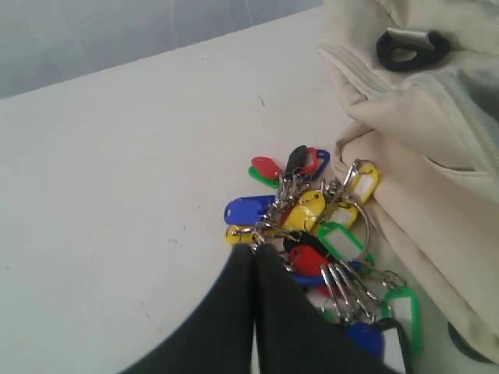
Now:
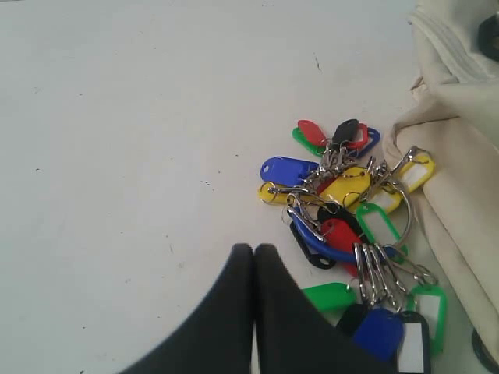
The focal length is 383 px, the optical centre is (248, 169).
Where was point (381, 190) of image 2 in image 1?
[337, 207]
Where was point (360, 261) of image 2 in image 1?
[329, 281]
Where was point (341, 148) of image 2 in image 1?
[294, 176]
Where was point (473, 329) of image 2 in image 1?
[448, 322]
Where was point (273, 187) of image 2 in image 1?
[236, 229]
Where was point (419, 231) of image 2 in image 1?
[380, 238]
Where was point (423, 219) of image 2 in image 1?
[381, 225]
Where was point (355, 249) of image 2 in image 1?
[322, 271]
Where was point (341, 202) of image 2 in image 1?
[303, 228]
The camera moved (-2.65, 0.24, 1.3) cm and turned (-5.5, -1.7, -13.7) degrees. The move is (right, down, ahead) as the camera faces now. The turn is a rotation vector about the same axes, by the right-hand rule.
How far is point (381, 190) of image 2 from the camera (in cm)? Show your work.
Same point in image 1: (337, 207)
Lens distortion: small
With the camera's turn undone = (337, 207) rotated by (5.5, 1.7, 13.7) degrees = (341, 192)
Parallax in x = 341 - 381 = -40 px
Pixels from centre = 341 - 248 = 93 px
Depth = (focal length * move right - pixels from centre * move ahead) / parallax = (383 * (-2.65) - 93 * 1.3) / (-40) = (-1014.95 - 120.9) / (-40) = -1135.85 / (-40) = 28.4 cm
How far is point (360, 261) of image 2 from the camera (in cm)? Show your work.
Same point in image 1: (329, 281)
Lens distortion: small
With the camera's turn undone = (329, 281) rotated by (5.5, 1.7, 13.7) degrees = (315, 260)
Parallax in x = 315 - 360 = -45 px
Pixels from centre = 315 - 248 = 67 px
Depth = (focal length * move right - pixels from centre * move ahead) / parallax = (383 * (-2.65) - 67 * 1.3) / (-45) = (-1014.95 - 87.1) / (-45) = -1102.05 / (-45) = 24.5 cm
